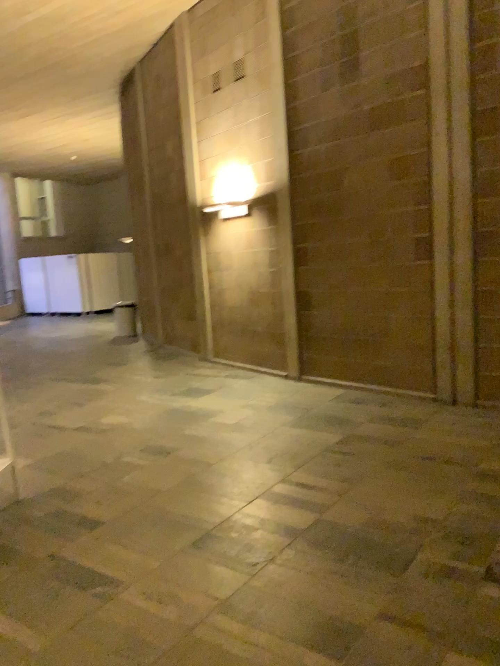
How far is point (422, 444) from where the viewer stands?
413cm

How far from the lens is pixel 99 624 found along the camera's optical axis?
2297 millimetres

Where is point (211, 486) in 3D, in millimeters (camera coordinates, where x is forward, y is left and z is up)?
(3637, 250, -1059)

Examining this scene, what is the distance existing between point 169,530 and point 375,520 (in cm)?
114

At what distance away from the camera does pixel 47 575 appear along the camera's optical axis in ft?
8.84

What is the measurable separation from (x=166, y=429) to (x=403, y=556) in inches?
106

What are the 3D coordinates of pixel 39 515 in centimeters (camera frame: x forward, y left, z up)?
(337, 128, -116)

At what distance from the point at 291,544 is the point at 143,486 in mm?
1263

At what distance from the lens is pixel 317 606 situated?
233 centimetres

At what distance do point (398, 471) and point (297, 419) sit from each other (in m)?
1.39

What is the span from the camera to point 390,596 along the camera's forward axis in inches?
93.2

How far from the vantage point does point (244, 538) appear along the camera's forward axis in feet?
9.61

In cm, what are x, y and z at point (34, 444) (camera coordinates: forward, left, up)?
(472, 184, -102)

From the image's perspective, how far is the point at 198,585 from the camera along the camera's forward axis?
2529 millimetres

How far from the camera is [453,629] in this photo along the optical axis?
7.04 feet

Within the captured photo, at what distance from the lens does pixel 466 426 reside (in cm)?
446

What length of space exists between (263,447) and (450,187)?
279 cm
